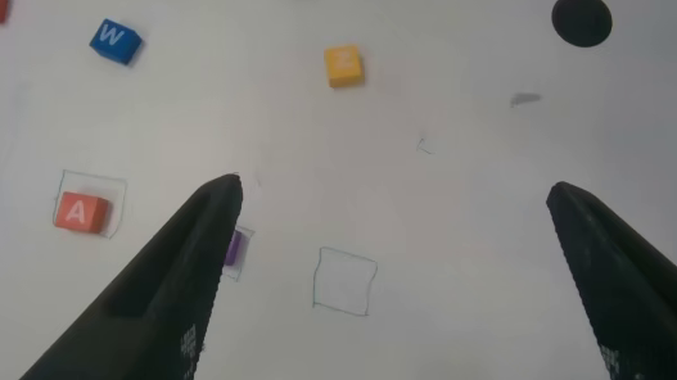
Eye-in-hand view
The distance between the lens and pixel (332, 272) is 349 mm.
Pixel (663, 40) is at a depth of 388 mm.
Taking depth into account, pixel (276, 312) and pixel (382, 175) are 147 mm apart.
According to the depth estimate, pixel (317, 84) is 385 mm from the camera.
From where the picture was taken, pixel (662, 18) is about 393 mm away.
